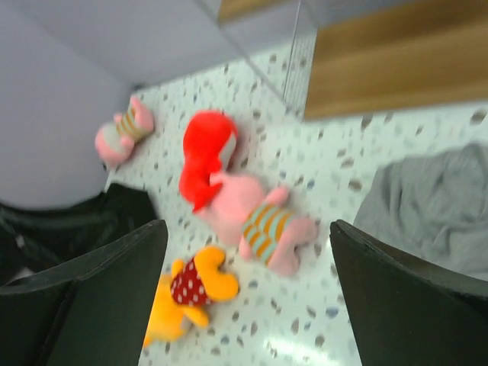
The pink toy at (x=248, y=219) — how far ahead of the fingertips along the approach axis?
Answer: 16.7 cm
